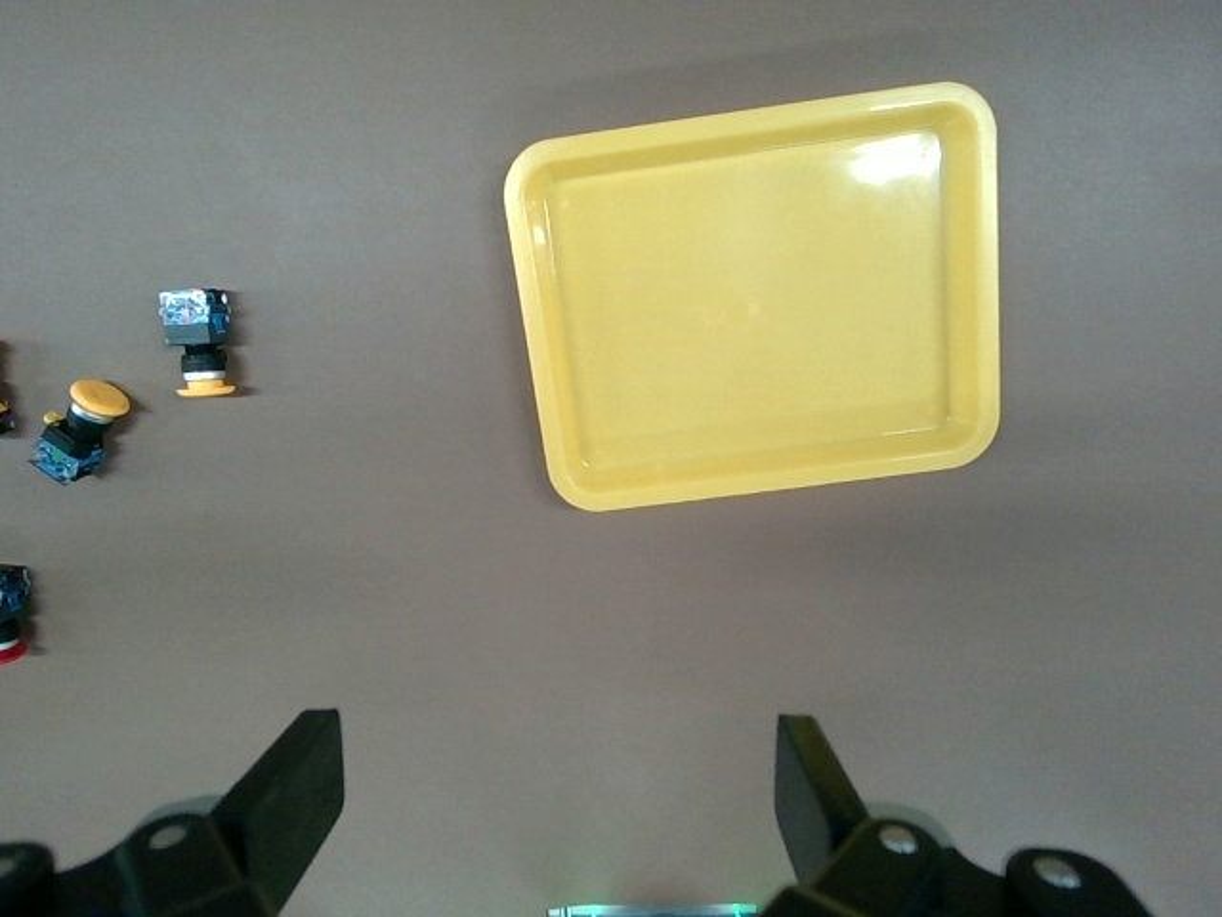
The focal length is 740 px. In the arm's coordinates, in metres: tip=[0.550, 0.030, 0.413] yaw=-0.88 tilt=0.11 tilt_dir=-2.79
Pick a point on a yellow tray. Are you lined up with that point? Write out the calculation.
Yellow tray: pixel (757, 287)
Where the gripper would land: (615, 421)
Error right in the picture: about 0.104 m
Error up in the picture: about 0.099 m
Picture right, in the arm's axes = (cos(yaw), sin(yaw)) = (cos(-0.88), sin(-0.88)) = (0.637, -0.771)
Picture up, in the arm's axes = (-sin(yaw), cos(yaw)) = (0.771, 0.637)
Move = error right * picture right + error up * picture up = 0.104 * (0.637, -0.771) + 0.099 * (0.771, 0.637) = (0.143, -0.017) m
New position = tip + move = (0.550, 0.030) + (0.143, -0.017) = (0.693, 0.013) m
Length of the move = sqrt(0.143^2 + (-0.017)^2) = 0.144 m
Lined up (within 0.02 m)? 0.144 >= 0.02, so no
